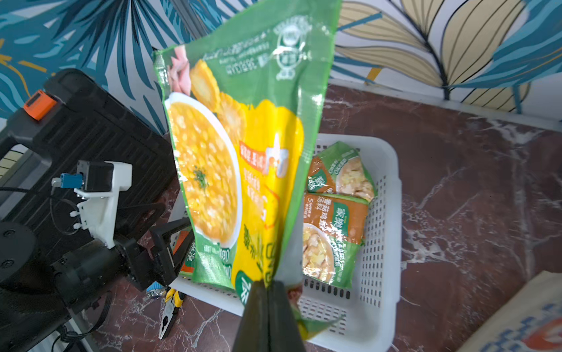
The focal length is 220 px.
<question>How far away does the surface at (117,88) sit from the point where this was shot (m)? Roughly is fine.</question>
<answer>0.54</answer>
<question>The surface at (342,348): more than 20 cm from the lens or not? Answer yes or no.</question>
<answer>yes</answer>
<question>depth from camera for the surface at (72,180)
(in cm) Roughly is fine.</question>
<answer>23</answer>
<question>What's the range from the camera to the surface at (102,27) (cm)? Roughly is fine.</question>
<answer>47</answer>
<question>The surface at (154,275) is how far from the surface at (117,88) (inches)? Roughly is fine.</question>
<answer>19</answer>
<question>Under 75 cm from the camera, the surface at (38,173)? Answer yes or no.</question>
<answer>yes</answer>
